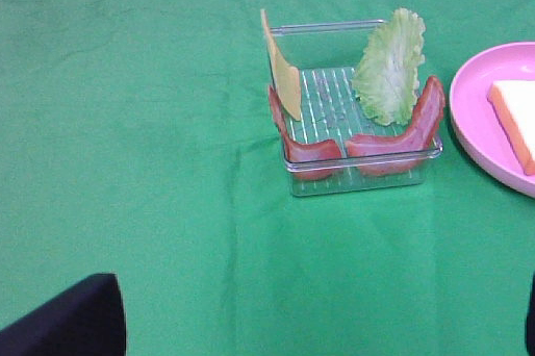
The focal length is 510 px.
To push the lettuce out of the shot without it ever being centred, should the camera turn left or right?
=> left
Which half, top or bottom, does the lettuce occupy after the frame is given a three-quarter turn anticlockwise?
=> bottom
